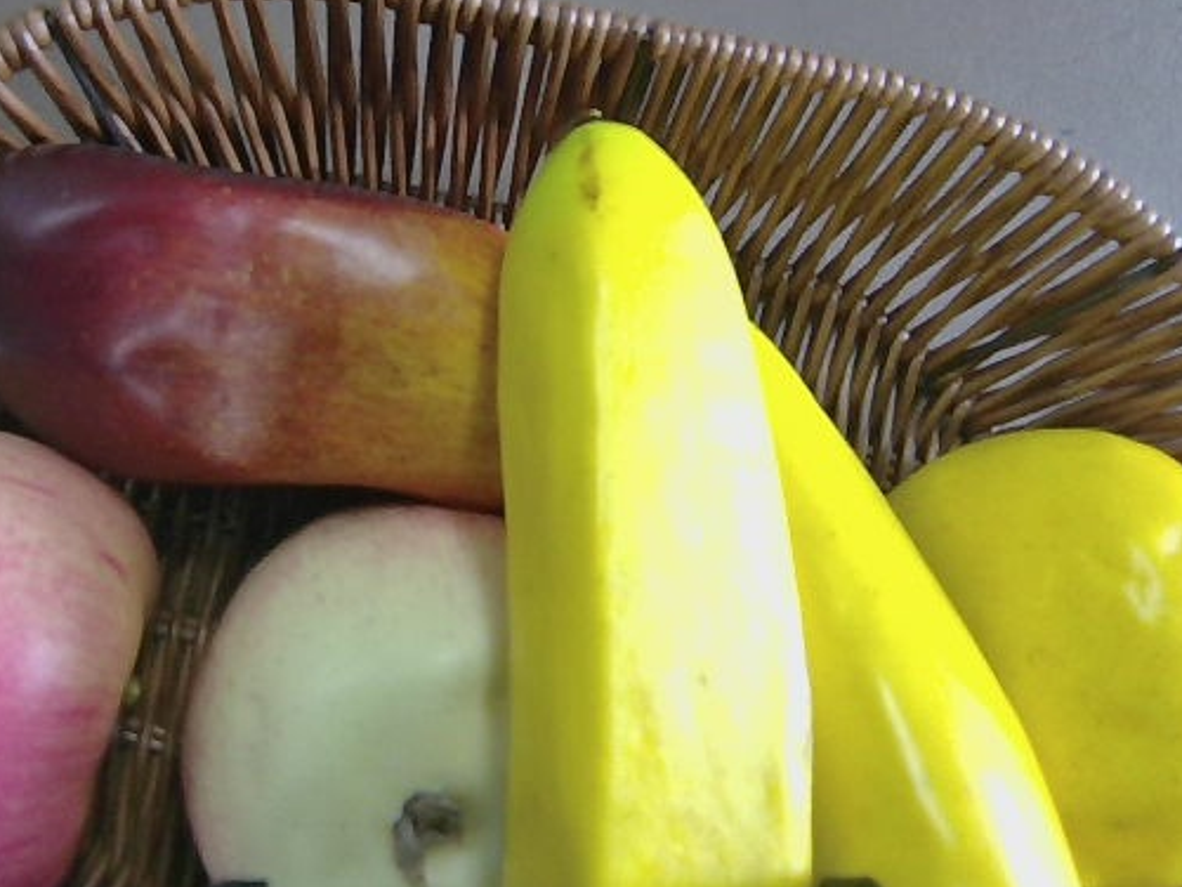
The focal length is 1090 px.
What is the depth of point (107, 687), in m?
0.170
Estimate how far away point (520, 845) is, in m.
0.144
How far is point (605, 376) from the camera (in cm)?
14.8
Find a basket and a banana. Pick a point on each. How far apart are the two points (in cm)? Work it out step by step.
Basket: pixel (961, 281), depth ~ 22.4 cm
Banana: pixel (657, 652), depth ~ 13.8 cm
Offset in the image plane ~ 9.4 cm
Depth offset = 22.4 - 13.8 = 8.6 cm
Distance = sqrt(offset in the image plane**2 + depth offset**2) = sqrt(9.4**2 + 8.6**2) = 12.7 cm
